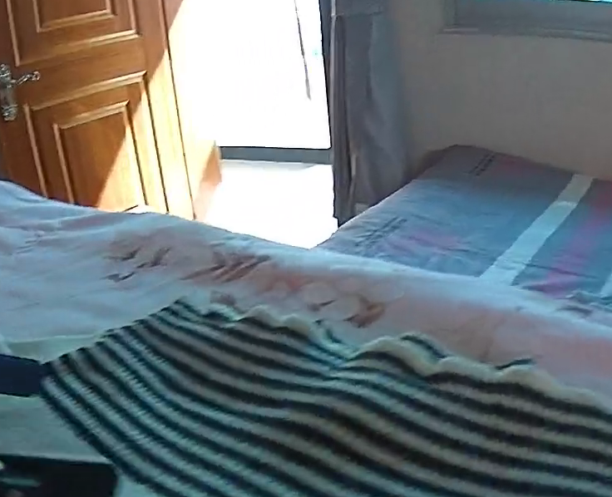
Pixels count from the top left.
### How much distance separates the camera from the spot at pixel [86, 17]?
It's roughly 85.0 inches from the lens.

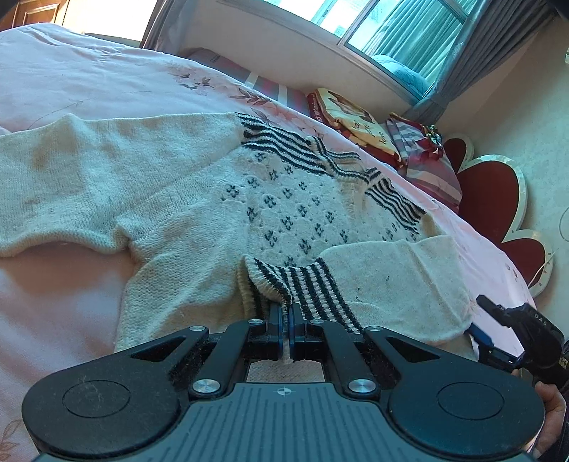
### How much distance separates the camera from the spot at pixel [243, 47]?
It's roughly 55.0 inches from the lens.

